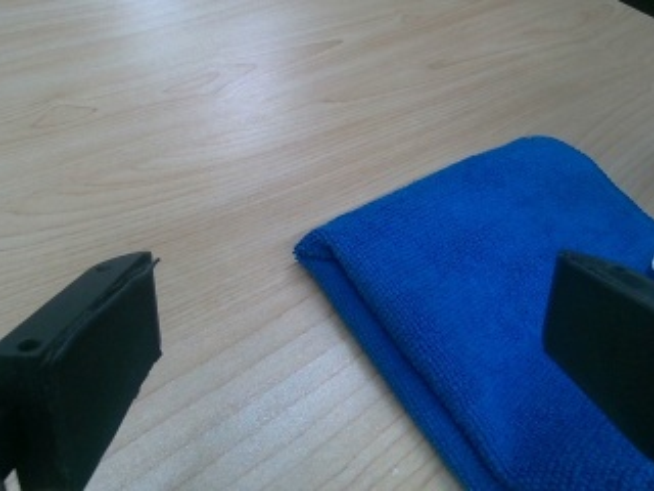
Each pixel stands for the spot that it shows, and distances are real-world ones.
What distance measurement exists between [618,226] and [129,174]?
22.5 cm

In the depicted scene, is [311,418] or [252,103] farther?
[252,103]

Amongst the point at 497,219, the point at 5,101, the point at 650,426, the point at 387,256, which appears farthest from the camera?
the point at 5,101

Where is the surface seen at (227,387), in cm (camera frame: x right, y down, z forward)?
(-3.5, 4.9, 15.2)

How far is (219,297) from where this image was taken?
0.172m

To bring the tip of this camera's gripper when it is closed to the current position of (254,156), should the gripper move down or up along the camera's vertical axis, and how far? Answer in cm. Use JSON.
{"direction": "up", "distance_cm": 5.3}

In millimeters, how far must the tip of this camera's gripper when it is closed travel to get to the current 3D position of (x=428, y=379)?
60

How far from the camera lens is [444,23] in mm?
352

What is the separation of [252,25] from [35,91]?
0.480ft

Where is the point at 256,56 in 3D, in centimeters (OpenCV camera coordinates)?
(-4.5, -12.1, 28.0)

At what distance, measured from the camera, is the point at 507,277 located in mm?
180

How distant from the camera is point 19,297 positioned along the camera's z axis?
0.515ft

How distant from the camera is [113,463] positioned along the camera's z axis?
0.132 metres

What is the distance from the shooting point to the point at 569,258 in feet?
0.291

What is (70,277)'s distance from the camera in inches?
6.52

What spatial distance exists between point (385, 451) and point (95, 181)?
16.6cm

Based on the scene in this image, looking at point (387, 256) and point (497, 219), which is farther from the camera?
point (497, 219)

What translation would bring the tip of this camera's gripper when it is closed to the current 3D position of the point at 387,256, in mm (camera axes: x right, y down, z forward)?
(19, -3, 54)

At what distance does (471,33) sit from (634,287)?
0.327 m

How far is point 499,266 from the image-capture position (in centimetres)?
18.2

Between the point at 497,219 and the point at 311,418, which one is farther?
the point at 497,219

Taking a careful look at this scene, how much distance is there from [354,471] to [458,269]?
8.3 cm

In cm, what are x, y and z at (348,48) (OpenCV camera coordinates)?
(1.4, -13.5, 30.5)

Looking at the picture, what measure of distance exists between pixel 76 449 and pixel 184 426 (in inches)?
3.32

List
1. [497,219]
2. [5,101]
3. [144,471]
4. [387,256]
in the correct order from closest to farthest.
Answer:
[144,471], [387,256], [497,219], [5,101]

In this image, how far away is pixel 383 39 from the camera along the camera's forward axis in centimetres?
31.9

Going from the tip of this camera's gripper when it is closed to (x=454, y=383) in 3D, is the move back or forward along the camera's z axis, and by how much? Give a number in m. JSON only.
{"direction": "forward", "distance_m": 0.033}
